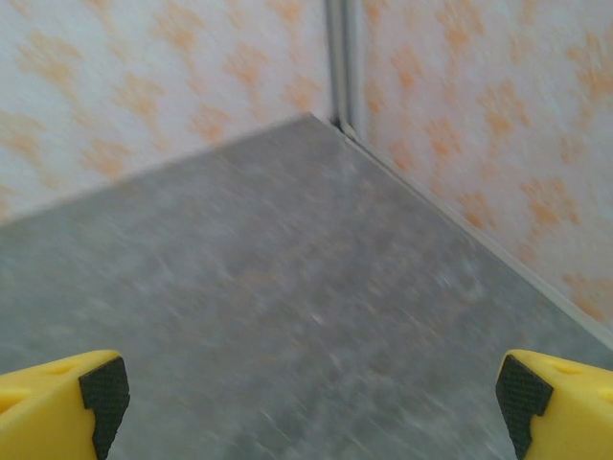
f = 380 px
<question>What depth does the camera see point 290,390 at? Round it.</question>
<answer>27 cm</answer>
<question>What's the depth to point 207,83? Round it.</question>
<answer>49 cm</answer>
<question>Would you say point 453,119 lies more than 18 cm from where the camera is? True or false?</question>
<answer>true</answer>
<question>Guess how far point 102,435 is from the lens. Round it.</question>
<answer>8 cm</answer>
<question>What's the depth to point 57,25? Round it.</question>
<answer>39 cm</answer>
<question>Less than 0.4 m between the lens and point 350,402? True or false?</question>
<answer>true</answer>
